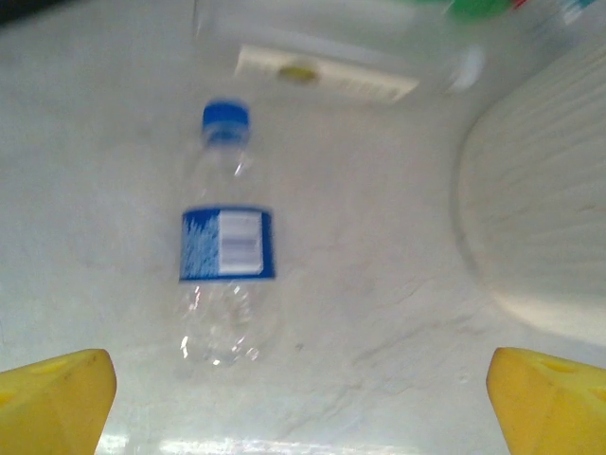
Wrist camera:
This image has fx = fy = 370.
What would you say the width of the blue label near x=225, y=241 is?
5.1 centimetres.
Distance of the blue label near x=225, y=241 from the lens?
20.4 centimetres.
